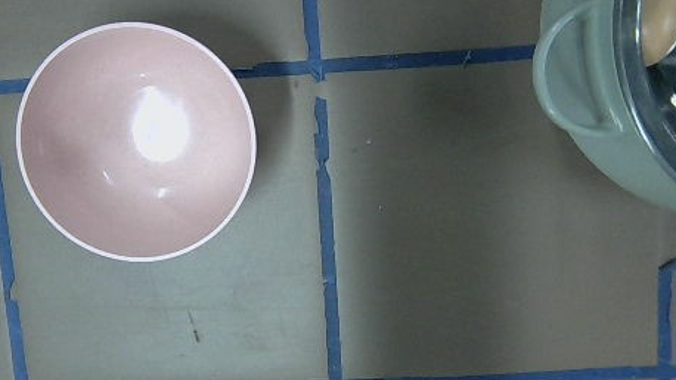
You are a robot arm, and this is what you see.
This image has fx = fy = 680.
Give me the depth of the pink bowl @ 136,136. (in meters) Close to 0.480 m.
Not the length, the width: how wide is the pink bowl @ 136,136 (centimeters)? Somewhere near 14.6 cm.
